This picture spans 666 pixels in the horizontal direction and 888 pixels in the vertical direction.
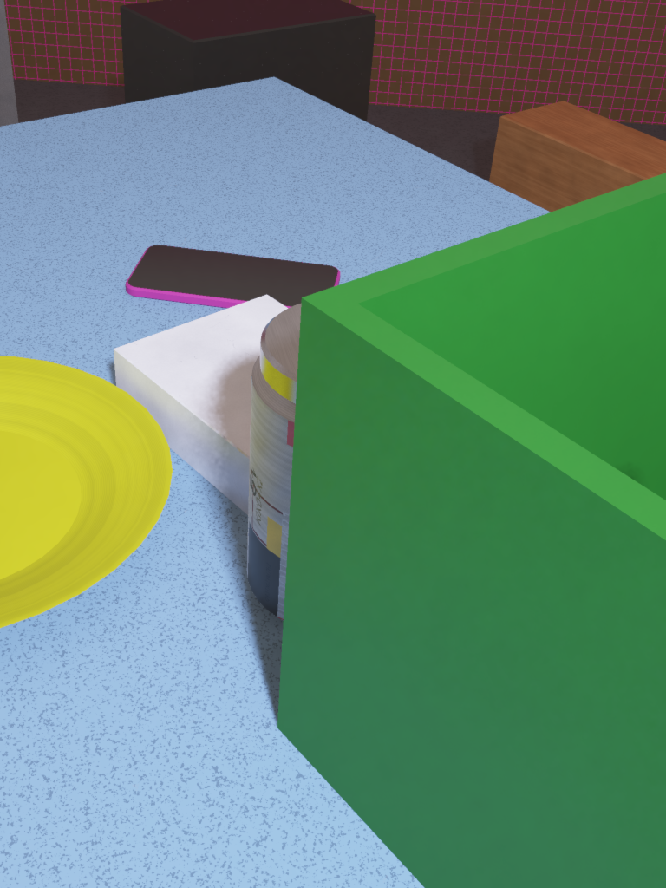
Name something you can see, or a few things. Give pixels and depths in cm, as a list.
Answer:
- phone [225,277]: 77.5 cm

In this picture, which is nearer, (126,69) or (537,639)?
(537,639)

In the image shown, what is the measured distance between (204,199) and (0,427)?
0.367m

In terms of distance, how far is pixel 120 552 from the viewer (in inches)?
20.09

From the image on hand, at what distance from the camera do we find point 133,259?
0.805 metres

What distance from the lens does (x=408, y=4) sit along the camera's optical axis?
3.549 meters

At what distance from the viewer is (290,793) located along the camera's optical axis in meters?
0.433

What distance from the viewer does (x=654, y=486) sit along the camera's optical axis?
57.6 cm

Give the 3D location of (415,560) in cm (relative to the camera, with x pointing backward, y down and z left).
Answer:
(-32.9, 3.8, -2.7)

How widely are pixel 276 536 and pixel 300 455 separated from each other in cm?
12.1

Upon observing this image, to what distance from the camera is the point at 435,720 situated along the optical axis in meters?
0.354

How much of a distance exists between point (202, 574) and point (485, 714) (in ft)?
0.776

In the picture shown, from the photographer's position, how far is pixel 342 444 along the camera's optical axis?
338 mm

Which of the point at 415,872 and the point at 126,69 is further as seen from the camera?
the point at 126,69

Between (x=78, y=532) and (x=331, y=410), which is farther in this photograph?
(x=78, y=532)

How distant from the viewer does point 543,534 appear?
27.8cm

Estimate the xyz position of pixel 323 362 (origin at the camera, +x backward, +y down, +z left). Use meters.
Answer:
(-0.331, -0.027, 0.003)

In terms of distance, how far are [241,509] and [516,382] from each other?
21.2cm
